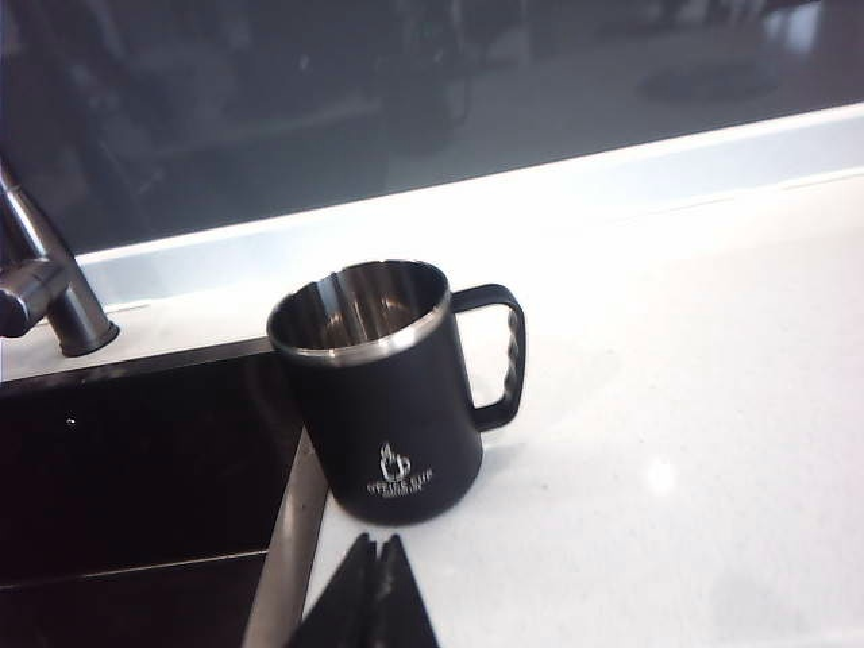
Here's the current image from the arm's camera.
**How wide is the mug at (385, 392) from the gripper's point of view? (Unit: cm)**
Approximately 11.1 centimetres.

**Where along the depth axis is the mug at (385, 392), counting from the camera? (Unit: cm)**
It's 25.5 centimetres away.

